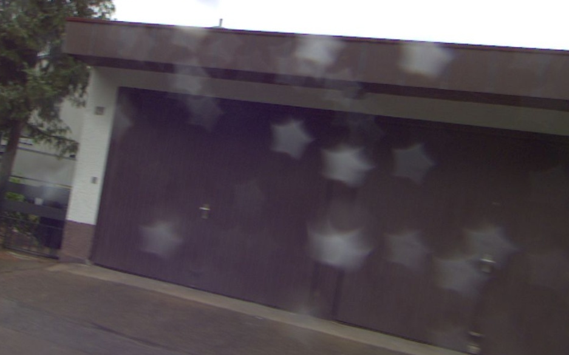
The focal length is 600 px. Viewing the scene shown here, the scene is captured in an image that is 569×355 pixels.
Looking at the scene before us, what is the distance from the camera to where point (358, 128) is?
6938mm

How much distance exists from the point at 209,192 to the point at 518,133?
11.1 feet

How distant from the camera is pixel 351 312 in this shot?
6770 millimetres

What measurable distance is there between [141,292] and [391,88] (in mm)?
3470

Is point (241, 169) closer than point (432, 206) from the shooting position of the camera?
No

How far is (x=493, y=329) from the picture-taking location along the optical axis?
6.48m

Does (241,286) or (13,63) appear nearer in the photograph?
(241,286)

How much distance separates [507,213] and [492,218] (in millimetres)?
148

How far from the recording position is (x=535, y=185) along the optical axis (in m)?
6.56

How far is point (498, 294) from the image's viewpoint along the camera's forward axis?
651 cm

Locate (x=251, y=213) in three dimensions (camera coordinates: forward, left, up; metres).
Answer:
(7.14, 0.40, -0.42)

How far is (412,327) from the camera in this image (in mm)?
6625

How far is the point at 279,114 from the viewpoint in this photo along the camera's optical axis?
7.11m

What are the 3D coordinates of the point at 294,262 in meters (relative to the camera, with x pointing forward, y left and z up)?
(6.95, -0.10, -0.94)

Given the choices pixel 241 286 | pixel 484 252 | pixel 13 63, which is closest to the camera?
pixel 484 252

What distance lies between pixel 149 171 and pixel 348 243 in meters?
2.58

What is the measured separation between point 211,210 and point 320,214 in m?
1.31

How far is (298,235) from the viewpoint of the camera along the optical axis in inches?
275

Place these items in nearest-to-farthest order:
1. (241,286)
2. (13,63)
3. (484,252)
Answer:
1. (484,252)
2. (241,286)
3. (13,63)

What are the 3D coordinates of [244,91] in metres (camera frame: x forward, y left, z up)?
(7.30, 0.50, 1.00)

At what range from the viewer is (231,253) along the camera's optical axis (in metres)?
7.10

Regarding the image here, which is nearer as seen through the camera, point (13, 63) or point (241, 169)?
point (241, 169)

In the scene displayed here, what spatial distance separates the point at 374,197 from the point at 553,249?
1787 mm
